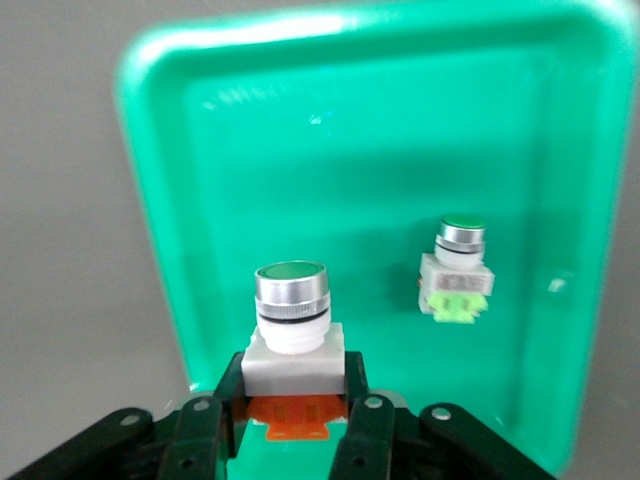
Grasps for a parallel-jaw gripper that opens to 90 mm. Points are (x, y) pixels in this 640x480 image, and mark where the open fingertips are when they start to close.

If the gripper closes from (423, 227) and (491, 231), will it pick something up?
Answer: Yes

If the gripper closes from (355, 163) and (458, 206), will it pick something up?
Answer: No

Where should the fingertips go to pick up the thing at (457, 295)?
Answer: [[405, 259], [497, 264]]

